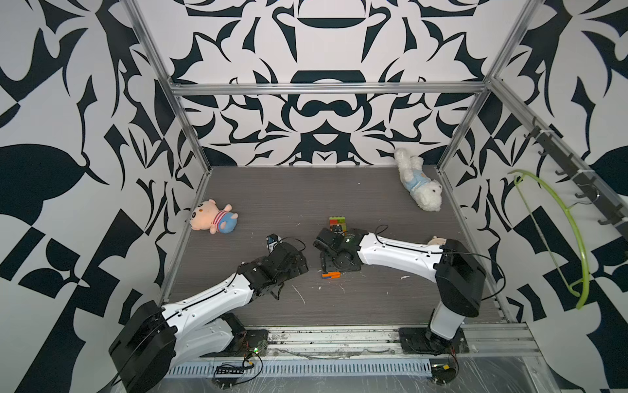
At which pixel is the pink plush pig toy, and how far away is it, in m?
(205, 215), 0.949 m
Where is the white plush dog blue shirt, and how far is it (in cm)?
(426, 191), 102.0 cm
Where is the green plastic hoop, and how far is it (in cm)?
(517, 179), 80.5 cm
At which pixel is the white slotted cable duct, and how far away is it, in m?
(253, 368), 0.708 m
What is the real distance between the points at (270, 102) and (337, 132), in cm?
32.7
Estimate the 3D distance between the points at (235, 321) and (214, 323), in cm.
6.6
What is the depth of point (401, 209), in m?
1.077
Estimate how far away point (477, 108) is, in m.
1.004
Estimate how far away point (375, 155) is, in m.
1.227
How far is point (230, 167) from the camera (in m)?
1.257
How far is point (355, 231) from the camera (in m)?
0.629
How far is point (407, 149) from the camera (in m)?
1.181
